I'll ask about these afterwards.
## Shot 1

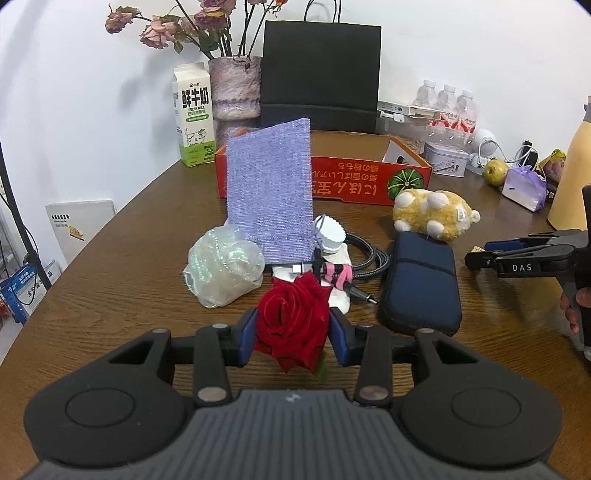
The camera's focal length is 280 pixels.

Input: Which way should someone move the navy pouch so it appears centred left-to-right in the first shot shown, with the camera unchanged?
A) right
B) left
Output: B)
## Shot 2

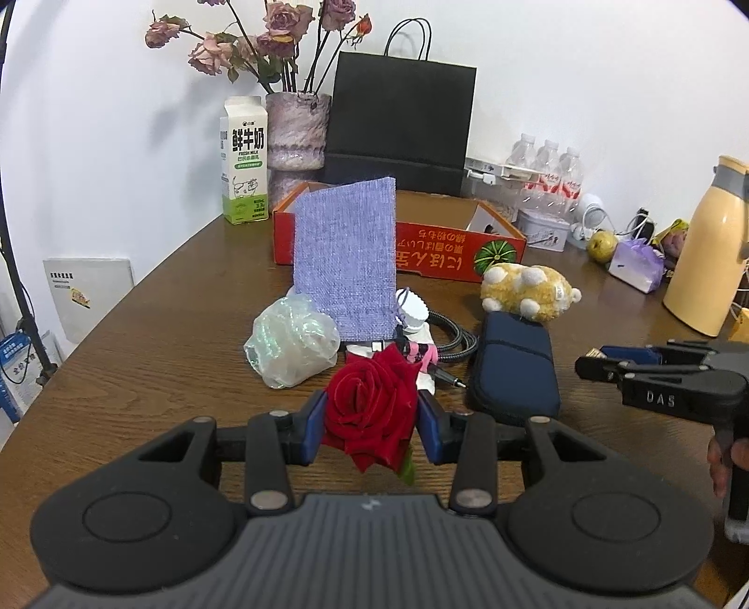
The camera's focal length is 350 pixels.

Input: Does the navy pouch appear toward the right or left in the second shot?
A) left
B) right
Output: B)
